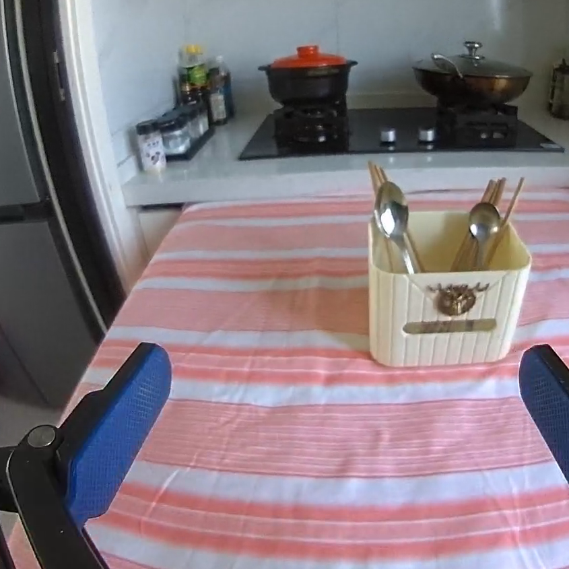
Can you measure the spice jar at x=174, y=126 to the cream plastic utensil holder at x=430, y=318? 744mm.
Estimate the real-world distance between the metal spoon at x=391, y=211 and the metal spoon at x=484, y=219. 104mm.
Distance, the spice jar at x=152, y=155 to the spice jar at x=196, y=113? 216mm.
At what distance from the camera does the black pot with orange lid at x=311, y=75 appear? 931mm.
